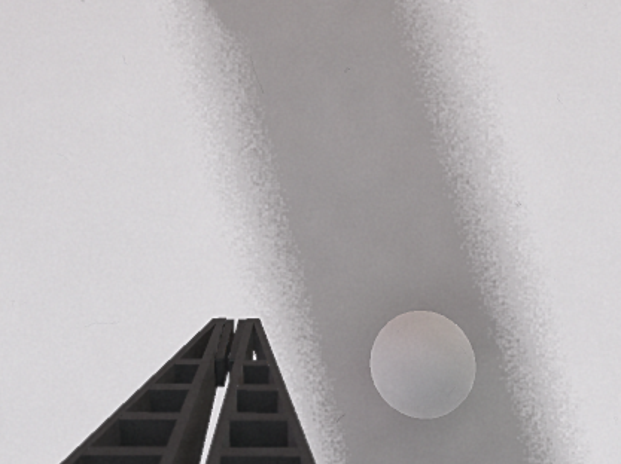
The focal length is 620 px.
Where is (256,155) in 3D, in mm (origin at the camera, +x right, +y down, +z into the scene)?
(-24, -35, 275)

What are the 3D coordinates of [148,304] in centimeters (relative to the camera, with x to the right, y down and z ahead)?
(-7.3, 3.2, 28.2)

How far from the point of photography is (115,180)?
11.23 inches

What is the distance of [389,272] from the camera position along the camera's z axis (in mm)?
264

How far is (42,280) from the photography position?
0.290 m

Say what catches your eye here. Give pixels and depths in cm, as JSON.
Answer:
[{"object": "ball", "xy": [423, 365], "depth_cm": 22.3}]

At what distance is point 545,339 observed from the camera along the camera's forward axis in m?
0.254

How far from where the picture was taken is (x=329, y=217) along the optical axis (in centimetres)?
26.9

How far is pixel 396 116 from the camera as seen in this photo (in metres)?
0.265

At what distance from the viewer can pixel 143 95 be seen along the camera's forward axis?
11.18 inches

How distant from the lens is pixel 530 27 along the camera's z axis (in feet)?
0.841
